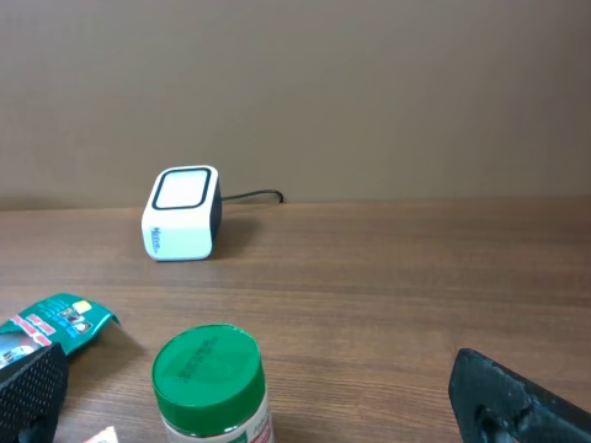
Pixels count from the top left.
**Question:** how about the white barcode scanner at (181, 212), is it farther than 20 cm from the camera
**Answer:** yes

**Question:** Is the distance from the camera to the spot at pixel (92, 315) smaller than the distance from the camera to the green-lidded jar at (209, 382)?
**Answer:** no

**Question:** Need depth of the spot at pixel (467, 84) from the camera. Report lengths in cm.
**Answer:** 53.5 cm

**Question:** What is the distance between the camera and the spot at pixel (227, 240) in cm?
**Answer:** 54.5 cm

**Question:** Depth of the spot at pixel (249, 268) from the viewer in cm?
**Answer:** 47.7 cm

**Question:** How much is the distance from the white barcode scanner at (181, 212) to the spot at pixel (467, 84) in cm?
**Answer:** 40.2 cm

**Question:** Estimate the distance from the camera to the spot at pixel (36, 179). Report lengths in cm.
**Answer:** 68.2 cm

